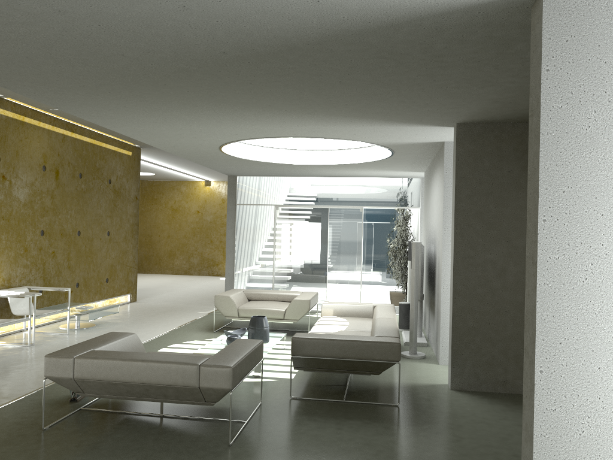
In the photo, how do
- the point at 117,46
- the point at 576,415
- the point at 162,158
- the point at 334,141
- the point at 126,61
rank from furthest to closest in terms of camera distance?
the point at 162,158 → the point at 334,141 → the point at 126,61 → the point at 117,46 → the point at 576,415

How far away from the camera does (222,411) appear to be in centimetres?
454

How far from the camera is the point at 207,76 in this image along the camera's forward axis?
4.00 m

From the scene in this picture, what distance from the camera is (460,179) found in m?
5.39

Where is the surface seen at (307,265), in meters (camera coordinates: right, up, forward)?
(0.02, -0.71, 10.63)

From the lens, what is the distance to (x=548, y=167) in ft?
8.10

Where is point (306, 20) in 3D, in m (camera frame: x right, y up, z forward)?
(0.00, 1.14, 2.89)

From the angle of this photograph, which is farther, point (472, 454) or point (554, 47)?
point (472, 454)

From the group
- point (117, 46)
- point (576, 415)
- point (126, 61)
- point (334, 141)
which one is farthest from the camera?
point (334, 141)

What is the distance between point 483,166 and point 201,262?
46.7 ft

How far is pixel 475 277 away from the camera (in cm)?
536

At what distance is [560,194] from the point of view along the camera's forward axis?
8.06ft

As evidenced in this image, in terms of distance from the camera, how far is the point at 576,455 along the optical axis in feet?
7.99

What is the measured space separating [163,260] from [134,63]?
1553 centimetres

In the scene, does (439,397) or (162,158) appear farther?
(162,158)

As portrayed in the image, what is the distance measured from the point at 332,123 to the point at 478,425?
3183 millimetres

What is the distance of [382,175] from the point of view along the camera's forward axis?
10257mm

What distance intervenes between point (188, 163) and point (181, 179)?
4.40 meters

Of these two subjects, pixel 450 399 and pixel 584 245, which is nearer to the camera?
pixel 584 245

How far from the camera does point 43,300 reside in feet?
27.2

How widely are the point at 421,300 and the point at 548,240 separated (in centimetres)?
551

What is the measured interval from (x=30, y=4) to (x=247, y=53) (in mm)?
1260

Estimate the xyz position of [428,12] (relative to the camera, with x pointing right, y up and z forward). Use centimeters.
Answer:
(63, 113, 276)
